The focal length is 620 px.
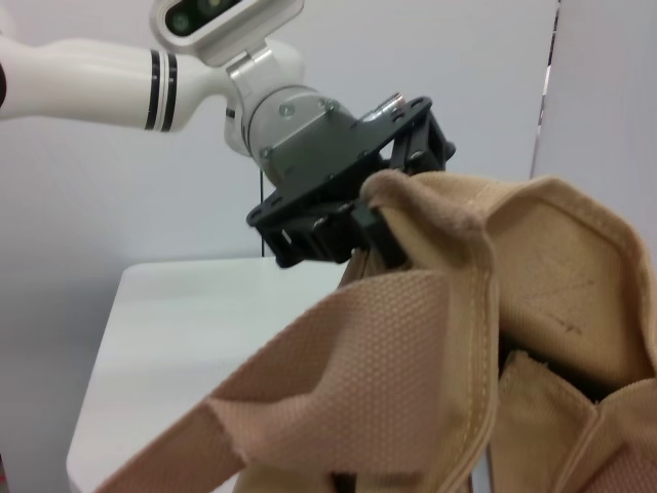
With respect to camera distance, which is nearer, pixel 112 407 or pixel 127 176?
pixel 112 407

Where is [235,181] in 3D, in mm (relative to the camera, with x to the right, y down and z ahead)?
(-135, -90, 840)

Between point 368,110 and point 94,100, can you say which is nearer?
point 94,100

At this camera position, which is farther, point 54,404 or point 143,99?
point 54,404

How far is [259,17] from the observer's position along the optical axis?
334mm

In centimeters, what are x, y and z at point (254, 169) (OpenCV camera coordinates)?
(-11.0, -10.6, 84.0)

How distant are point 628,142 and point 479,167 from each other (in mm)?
216

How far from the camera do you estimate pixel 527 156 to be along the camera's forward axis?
0.926m

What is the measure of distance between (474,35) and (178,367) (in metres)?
0.573

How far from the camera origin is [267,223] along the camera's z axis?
281mm

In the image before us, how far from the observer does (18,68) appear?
0.404 meters

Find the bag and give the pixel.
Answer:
[554,257]

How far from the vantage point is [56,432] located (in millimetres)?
938

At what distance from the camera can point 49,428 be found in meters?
0.933

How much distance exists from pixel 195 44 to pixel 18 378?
73.2cm

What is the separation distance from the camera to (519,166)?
3.050 feet

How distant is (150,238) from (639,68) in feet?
2.112

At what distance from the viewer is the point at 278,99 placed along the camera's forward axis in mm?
337
